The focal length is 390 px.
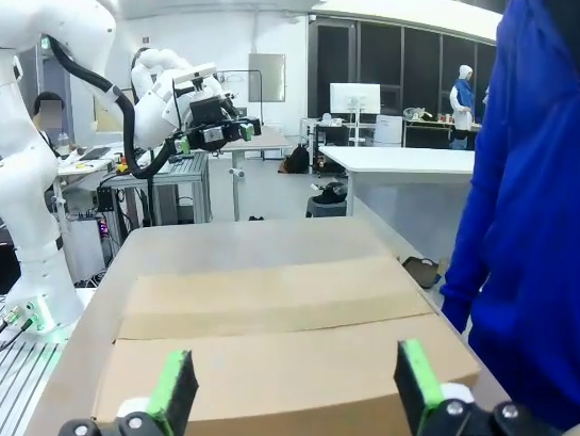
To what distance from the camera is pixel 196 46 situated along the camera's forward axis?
514.1cm

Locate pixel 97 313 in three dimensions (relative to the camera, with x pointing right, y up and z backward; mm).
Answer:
(-319, -155, -567)

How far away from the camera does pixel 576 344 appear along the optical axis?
34.2 centimetres

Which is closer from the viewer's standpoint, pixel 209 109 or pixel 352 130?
pixel 209 109

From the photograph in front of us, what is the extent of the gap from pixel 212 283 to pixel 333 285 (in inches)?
5.93

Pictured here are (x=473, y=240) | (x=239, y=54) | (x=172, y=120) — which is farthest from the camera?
(x=239, y=54)

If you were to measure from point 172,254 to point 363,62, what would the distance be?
6115 millimetres

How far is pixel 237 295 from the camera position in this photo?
439mm

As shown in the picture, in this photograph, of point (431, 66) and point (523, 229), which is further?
point (431, 66)

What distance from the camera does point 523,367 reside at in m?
0.429

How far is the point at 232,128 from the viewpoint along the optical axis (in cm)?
61.2

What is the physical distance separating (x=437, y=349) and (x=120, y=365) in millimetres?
300

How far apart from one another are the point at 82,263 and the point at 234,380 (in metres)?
2.313

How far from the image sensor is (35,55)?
4064 millimetres

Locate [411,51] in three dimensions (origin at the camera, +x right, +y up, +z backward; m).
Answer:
(2.146, 2.955, -6.160)

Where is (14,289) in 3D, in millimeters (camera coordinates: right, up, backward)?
(-611, -149, -688)

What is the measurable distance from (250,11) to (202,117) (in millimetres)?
5433

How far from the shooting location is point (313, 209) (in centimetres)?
261.5

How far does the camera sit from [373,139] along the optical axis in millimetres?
5513

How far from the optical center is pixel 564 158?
34.6 cm

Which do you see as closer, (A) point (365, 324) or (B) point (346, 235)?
(A) point (365, 324)

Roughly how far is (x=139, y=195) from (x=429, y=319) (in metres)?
2.384

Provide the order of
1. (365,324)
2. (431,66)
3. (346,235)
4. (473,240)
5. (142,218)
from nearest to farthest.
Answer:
1. (365,324)
2. (473,240)
3. (346,235)
4. (142,218)
5. (431,66)
